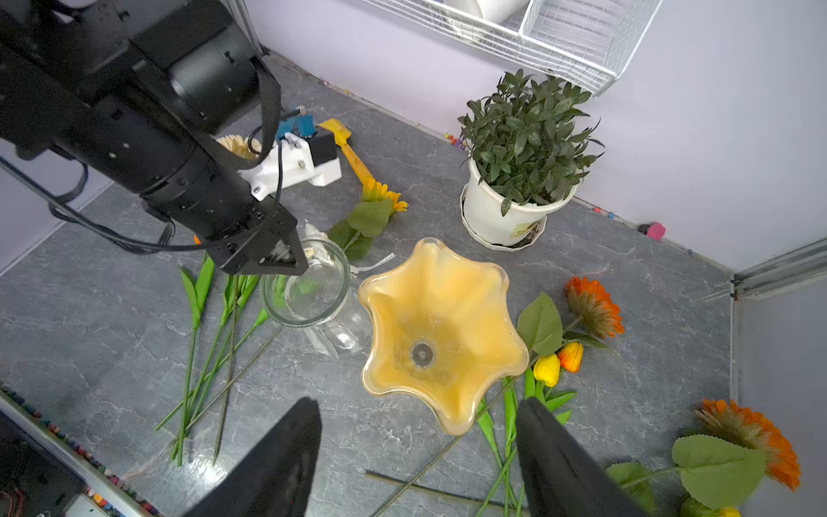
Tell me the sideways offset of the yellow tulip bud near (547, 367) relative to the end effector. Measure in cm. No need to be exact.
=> Estimate: 19 cm to the right.
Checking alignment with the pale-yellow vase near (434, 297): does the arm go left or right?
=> Confirmed: right.
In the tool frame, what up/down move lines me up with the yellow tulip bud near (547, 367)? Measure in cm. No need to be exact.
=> For the arm to point straight at the yellow tulip bud near (547, 367), its up/down shift in the end effector's frame is 25 cm down.
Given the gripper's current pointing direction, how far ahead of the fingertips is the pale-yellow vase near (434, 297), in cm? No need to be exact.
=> Approx. 20 cm.
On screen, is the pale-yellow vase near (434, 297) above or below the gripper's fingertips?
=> In the shot, the pale-yellow vase near (434, 297) is above the gripper's fingertips.
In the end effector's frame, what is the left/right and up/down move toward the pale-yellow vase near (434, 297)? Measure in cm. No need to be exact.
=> Move the gripper 2 cm to the right and 9 cm down.
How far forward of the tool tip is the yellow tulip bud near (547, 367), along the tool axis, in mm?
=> Something like 252 mm.
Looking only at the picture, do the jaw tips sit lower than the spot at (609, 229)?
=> Yes.
